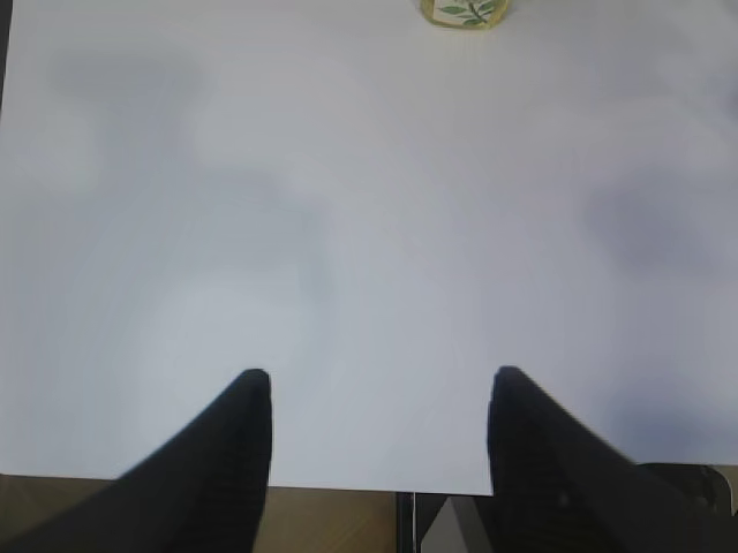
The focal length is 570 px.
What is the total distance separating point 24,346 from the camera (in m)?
0.39

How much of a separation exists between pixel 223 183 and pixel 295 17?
0.13m

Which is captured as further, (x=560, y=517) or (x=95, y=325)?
(x=95, y=325)

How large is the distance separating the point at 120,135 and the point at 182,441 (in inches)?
14.24

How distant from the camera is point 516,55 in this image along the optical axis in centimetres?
39.5

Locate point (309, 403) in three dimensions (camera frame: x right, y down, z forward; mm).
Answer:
(-39, 96, 377)

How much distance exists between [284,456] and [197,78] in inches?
10.47

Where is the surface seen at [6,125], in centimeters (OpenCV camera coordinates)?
(-25.5, -9.4, 40.3)

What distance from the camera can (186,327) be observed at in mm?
385

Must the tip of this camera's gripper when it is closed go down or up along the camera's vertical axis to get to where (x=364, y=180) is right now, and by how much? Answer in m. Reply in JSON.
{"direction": "up", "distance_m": 0.086}

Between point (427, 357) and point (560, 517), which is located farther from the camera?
point (427, 357)

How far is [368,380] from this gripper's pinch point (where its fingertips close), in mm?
262

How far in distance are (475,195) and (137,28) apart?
10.47 inches

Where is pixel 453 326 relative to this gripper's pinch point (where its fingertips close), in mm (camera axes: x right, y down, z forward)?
(54, 13, 258)

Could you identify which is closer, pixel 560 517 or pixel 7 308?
pixel 560 517

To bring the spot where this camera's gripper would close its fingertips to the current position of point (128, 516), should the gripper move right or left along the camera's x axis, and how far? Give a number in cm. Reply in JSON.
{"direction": "left", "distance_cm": 3.1}

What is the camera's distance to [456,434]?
37.2 cm

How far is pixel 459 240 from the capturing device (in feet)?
1.26

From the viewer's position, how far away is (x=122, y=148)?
398mm

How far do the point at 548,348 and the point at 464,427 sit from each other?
0.250 ft

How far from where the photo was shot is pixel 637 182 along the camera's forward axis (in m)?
0.38

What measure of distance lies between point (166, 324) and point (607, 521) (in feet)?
1.18

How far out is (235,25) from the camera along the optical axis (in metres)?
0.40

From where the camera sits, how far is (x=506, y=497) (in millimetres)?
108

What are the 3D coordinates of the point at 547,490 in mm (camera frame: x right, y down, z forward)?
(27, 35, 87)
